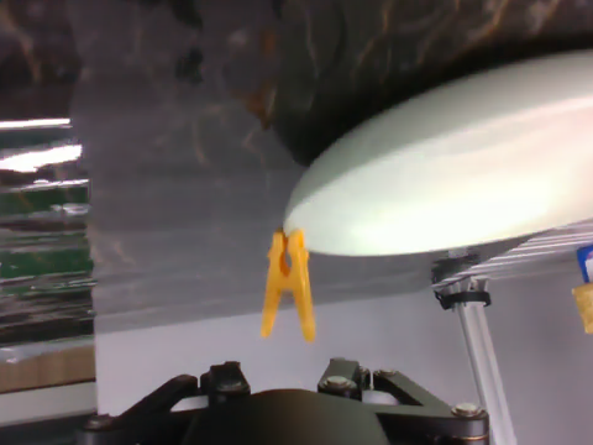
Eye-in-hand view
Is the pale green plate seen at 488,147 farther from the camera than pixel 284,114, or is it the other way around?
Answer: The pale green plate seen at 488,147 is deeper.
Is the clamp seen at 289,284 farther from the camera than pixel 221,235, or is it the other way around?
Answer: Pixel 221,235 is deeper.
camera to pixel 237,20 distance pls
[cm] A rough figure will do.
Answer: Estimated at 15 cm.
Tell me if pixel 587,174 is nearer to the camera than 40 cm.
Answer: yes
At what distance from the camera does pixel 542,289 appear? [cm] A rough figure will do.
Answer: Close to 97 cm.
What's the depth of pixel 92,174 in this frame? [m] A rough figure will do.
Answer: Pixel 92,174 sits about 0.23 m away.
